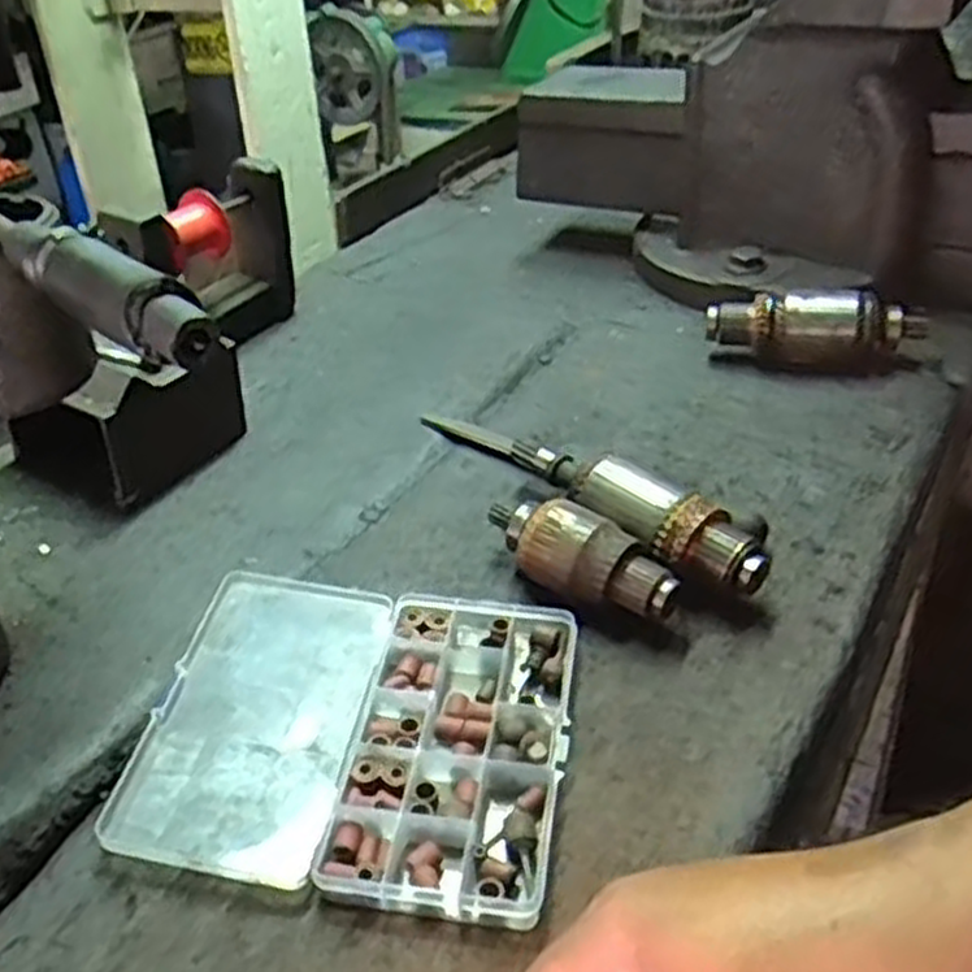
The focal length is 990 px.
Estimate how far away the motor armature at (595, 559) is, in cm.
55.4
